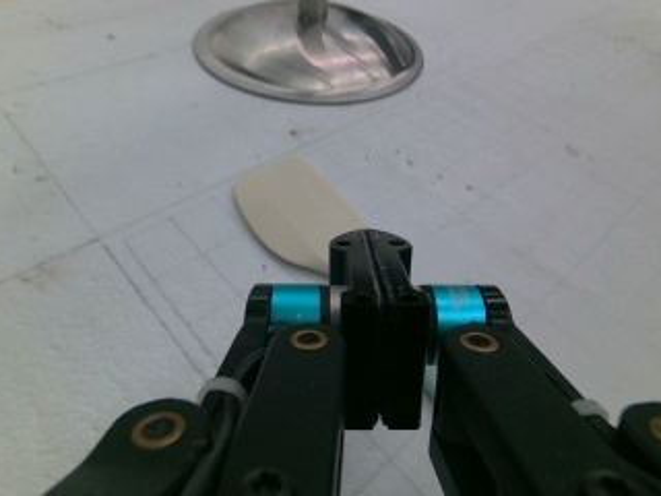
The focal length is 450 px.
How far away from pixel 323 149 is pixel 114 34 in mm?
175

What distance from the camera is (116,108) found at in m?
0.225

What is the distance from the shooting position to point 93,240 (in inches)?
6.46

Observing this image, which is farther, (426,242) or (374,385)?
(426,242)

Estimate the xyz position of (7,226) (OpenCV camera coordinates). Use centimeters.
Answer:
(-12.1, -0.8, 16.4)

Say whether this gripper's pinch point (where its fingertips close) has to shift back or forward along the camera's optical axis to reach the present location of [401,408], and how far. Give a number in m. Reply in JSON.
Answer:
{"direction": "back", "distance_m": 0.033}

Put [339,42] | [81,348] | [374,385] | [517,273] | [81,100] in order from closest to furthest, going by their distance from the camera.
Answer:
1. [374,385]
2. [81,348]
3. [517,273]
4. [81,100]
5. [339,42]

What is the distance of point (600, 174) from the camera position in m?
0.227

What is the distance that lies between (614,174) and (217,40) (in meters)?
0.238

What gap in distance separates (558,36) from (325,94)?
0.226 m

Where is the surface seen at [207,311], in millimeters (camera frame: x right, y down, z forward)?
(-41, 21, 148)

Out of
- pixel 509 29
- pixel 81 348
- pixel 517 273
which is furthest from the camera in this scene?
pixel 509 29

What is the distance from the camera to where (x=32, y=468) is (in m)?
0.111

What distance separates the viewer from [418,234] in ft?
0.603

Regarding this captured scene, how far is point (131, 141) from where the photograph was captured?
20.8 cm

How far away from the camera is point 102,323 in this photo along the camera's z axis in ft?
0.463

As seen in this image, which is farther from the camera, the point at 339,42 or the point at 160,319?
the point at 339,42

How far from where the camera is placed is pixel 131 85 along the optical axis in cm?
24.1

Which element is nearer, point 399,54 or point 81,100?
point 81,100

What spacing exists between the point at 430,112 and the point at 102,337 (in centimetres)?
20.0

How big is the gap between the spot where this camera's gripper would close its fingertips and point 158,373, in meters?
0.068

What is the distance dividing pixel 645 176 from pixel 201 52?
0.836 feet

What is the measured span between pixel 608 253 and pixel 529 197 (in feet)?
0.133

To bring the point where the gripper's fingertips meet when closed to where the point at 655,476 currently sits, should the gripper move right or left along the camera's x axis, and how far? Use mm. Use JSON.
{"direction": "right", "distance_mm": 29}

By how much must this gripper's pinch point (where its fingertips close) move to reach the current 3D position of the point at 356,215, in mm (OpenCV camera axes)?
(3, -21, 74)

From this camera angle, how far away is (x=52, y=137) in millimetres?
204

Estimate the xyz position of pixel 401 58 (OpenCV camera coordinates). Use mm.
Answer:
(45, -121, 287)
